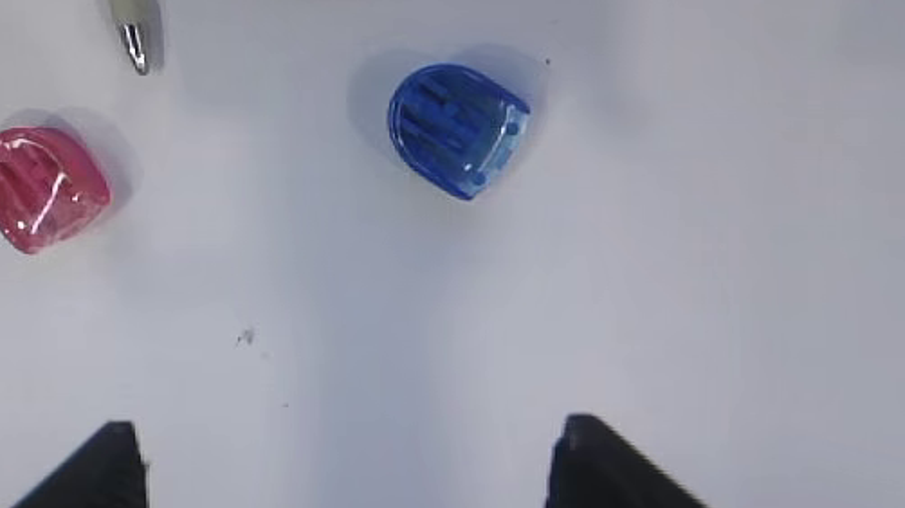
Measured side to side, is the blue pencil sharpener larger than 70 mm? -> No.
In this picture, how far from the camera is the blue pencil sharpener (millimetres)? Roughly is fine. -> Around 272 mm.
